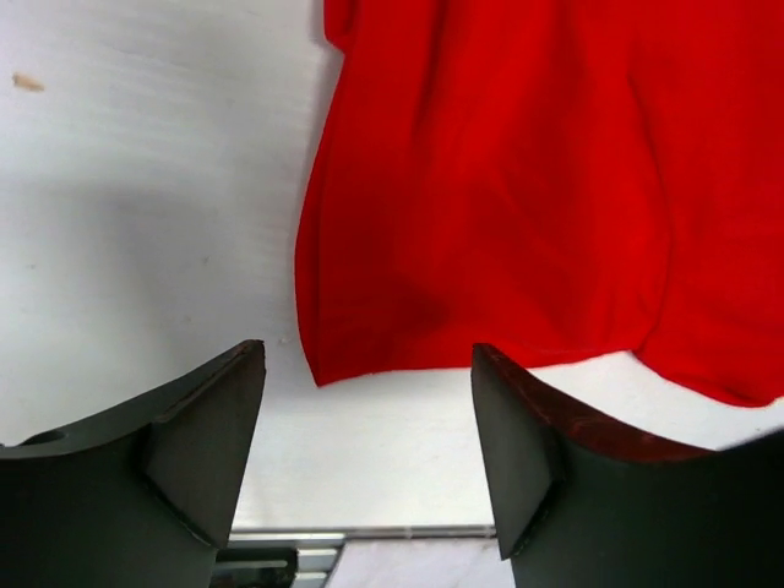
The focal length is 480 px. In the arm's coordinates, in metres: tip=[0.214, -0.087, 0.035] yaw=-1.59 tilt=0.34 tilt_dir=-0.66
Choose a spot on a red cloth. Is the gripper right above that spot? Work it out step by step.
Red cloth: at (548, 177)
Spot straight below the gripper: (353, 307)
Offset right in the image ≈ 0.063 m
Offset up in the image ≈ 0.044 m
Image right, in the arm's axes = (cos(yaw), sin(yaw)) = (cos(-1.59), sin(-1.59)) = (-0.019, -1.000)
Image up, in the arm's axes = (-sin(yaw), cos(yaw)) = (1.000, -0.019)
Move = offset right × image right + offset up × image up = 0.063 × (-0.019, -1.000) + 0.044 × (1.000, -0.019) = (0.043, -0.064) m
Target = tip + move = (0.214, -0.087) + (0.043, -0.064) = (0.257, -0.151) m
Length of the move = √(0.043² + (-0.064)²) = 0.077 m
Lined up (within 0.02 m)? 0.077 ≥ 0.02, so no
